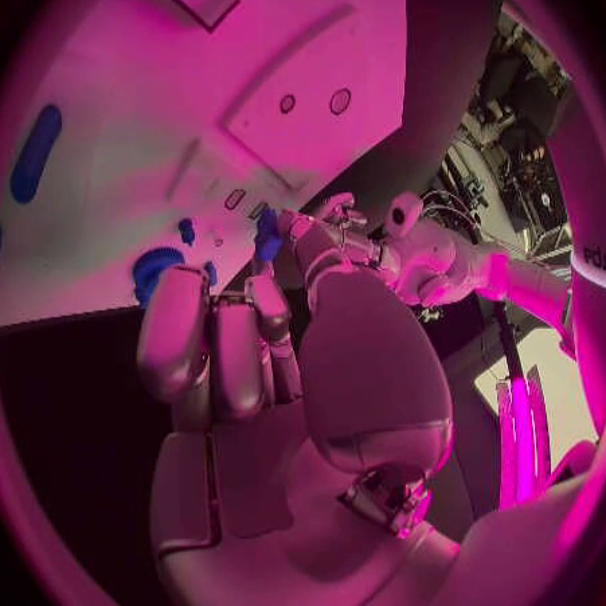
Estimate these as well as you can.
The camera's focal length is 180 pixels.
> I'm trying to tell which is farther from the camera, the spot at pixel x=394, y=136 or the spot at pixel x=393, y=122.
the spot at pixel x=394, y=136
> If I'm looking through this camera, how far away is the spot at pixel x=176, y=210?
13.1cm
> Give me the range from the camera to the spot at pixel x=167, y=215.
12.8cm
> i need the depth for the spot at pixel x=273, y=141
12.5cm
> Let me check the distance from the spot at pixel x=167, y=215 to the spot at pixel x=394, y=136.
29.2cm
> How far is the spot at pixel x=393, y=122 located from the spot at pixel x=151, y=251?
30.6cm
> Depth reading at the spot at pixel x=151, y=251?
14.4cm
